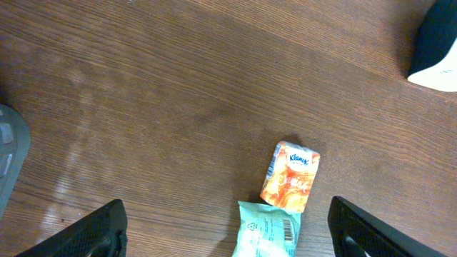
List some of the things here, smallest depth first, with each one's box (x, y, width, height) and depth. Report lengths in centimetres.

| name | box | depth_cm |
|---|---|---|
| light green packet | [233, 201, 68, 56] | 26.6 |
| orange tissue packet | [261, 141, 59, 72] | 28.0 |
| dark blue white object | [408, 0, 49, 91] | 28.8 |

